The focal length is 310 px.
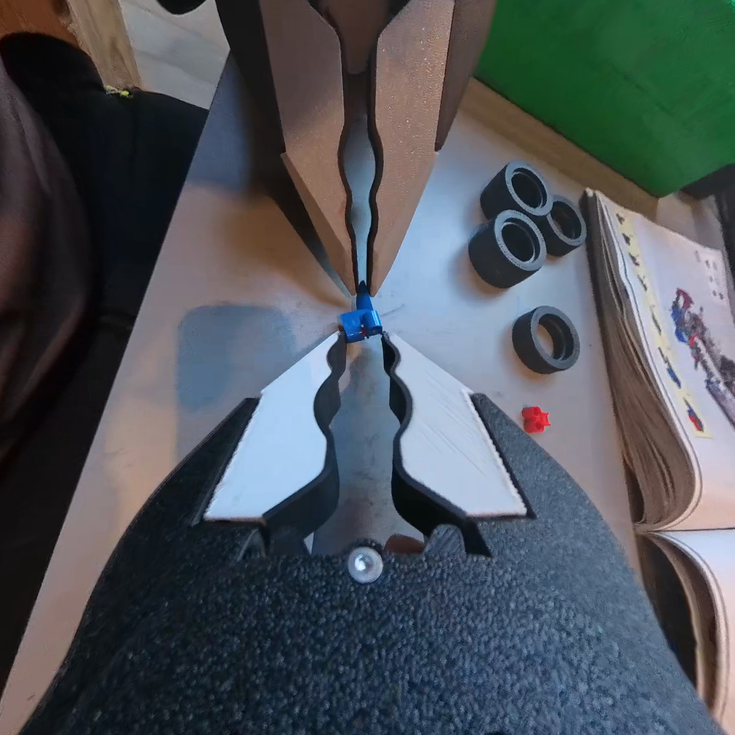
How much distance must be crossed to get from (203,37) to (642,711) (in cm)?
151.5

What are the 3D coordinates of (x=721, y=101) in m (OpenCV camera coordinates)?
(0.260, -0.196, 0.227)

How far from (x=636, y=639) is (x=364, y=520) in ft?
0.344

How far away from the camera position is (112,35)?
0.603 meters

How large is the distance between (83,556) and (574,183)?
1.269 ft

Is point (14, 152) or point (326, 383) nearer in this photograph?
point (326, 383)

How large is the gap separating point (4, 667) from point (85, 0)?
90.4 cm

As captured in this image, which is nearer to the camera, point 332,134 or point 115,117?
point 332,134

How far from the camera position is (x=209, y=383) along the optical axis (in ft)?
0.424

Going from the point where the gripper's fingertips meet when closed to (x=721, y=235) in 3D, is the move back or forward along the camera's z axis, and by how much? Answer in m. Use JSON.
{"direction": "forward", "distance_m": 0.195}

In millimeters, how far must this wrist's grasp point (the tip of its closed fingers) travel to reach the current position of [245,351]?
56

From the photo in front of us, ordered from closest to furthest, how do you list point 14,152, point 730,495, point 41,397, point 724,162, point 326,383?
point 326,383 < point 14,152 < point 41,397 < point 730,495 < point 724,162

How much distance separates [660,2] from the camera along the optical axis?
187mm

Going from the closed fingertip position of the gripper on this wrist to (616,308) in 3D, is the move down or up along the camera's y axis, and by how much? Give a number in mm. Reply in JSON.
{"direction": "up", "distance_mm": 28}

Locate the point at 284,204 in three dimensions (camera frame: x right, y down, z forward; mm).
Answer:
(-44, -85, 161)

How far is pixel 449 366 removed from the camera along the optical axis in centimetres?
17.5

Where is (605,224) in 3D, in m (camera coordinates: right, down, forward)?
(0.185, -0.111, 0.240)

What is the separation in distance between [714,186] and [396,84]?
1.398 feet

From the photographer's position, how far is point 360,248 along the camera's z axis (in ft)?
0.559

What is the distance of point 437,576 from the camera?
0.050m

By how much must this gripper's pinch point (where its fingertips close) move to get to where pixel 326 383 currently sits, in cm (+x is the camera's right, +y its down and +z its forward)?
(-1.3, 1.9, -5.2)

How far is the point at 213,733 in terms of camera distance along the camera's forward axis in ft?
0.118

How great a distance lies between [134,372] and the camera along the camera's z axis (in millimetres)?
121

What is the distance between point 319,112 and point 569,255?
0.215 meters

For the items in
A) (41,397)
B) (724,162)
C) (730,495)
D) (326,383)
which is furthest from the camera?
(724,162)

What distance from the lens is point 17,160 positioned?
132 mm
